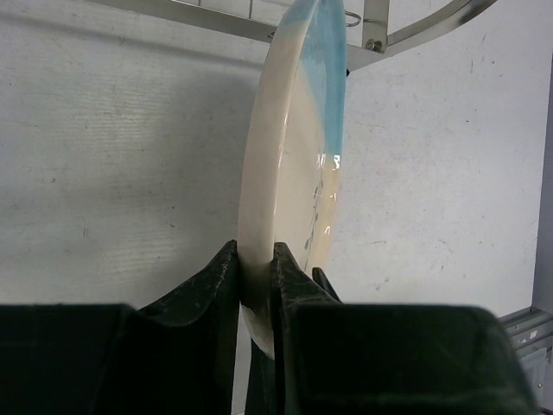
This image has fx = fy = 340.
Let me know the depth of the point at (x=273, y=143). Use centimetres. approx. 11.3 cm
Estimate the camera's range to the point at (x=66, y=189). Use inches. approx. 10.1 in
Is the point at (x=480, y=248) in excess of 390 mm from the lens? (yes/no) yes
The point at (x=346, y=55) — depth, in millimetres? approx. 221 mm
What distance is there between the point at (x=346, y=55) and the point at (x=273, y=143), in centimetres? approx. 14.3 cm
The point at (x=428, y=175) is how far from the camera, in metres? approx. 0.424 m
